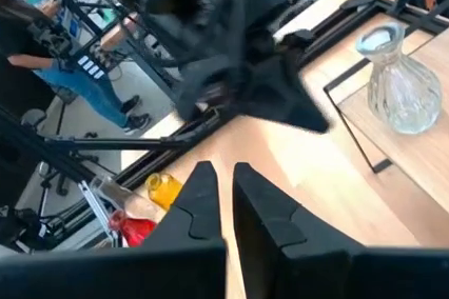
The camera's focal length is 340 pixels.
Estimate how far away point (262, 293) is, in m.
0.07
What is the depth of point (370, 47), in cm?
28.5
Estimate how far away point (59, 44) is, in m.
1.95
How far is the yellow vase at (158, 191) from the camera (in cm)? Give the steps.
Physical size ≈ 5.8 cm
Edge pixels: (153, 201), (170, 175)
Apparent size = sqrt((170 - 153)^2 + (201 - 175)^2) = 31 px
Depth = focal length * physical size / apparent size = 340 * 5.8 / 31 = 63.6 cm
